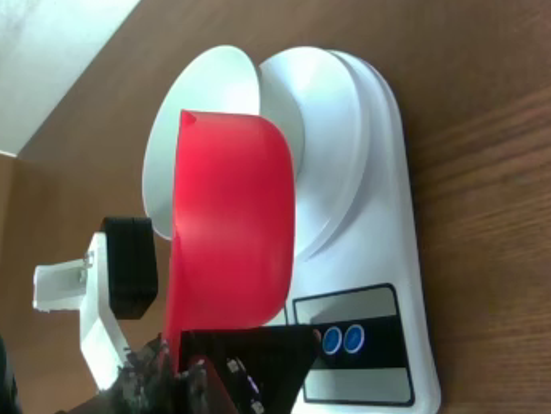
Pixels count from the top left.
distance camera the point at (37, 112)
(A) 0.875 m
(B) 1.470 m
(A) 0.875 m
closer to camera: the point at (537, 291) or the point at (157, 10)?
(A) the point at (157, 10)
(B) the point at (537, 291)
(B) the point at (537, 291)
How far apart, point to point, are the point at (457, 296) and the point at (443, 314), in m?
0.011 m
Tell me how far into the scene the point at (243, 194) sits, measured from the camera.
(A) 0.071 m
(B) 0.111 m
(B) 0.111 m
The point at (398, 342) — depth?
(A) 0.446 m
(B) 0.773 m
(C) 0.257 m
(C) 0.257 m
